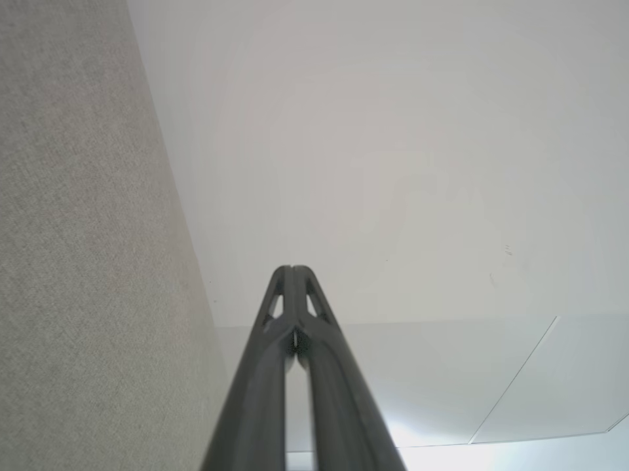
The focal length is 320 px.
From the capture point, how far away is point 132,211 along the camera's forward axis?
0.234 meters

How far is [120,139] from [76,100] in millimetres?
45

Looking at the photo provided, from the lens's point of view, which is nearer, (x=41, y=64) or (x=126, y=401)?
(x=41, y=64)

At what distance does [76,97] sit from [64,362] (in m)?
0.154

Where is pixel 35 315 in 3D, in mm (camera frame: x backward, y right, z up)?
(-149, -140, -41)

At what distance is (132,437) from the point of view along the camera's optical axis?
22.6cm

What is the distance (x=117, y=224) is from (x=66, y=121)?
0.243 ft

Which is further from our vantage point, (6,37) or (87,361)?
(87,361)

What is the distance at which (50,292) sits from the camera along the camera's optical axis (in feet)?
0.520

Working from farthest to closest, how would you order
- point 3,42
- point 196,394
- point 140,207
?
point 196,394 → point 140,207 → point 3,42

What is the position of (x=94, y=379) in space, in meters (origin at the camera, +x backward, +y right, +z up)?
(-0.190, -0.137, -0.090)

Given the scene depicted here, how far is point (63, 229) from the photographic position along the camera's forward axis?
167mm

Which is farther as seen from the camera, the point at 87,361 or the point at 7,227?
the point at 87,361

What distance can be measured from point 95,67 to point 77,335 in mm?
171

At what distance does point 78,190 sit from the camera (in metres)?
0.178

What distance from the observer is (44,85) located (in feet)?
0.501

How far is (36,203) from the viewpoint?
0.149 metres

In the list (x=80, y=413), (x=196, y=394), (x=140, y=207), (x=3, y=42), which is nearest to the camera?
(x=3, y=42)

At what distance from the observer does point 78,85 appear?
0.178m

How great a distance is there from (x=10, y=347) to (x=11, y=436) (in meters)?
0.043

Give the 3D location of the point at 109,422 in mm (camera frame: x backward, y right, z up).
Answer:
(-202, -135, -124)

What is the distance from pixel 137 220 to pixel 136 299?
6.1cm

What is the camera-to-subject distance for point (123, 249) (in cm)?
22.1
